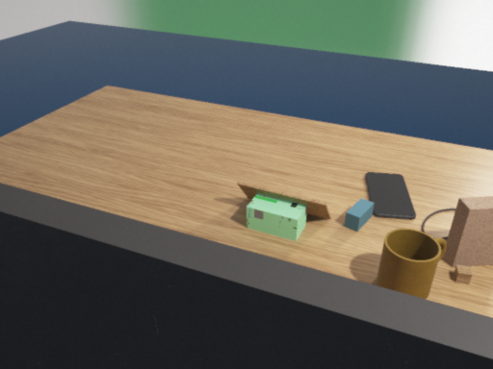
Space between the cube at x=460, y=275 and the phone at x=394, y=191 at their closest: 5.6 inches
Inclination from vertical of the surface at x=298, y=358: 0 deg
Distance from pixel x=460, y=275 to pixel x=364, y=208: 7.5 inches
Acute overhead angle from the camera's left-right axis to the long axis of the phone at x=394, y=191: 83 deg
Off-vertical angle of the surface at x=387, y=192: 90 deg
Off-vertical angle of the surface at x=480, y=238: 0 deg
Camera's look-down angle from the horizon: 31 deg
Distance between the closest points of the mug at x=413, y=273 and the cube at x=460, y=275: 1.0 inches
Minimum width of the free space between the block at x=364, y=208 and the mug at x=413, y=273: 3.9 inches
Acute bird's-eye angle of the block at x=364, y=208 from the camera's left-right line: 53 deg
